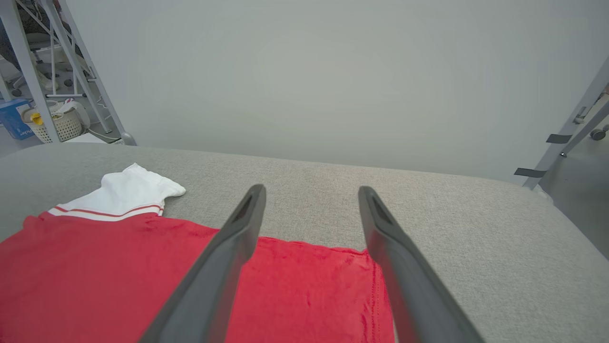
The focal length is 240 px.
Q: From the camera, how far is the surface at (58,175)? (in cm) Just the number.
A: 35.7
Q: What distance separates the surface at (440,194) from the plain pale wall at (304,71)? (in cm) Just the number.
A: 34.8
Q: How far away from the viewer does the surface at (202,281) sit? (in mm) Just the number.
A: 63
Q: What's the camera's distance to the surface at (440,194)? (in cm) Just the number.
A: 34.0
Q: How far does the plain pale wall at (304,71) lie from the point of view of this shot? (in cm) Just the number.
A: 49.3
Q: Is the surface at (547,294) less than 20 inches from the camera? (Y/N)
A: Y
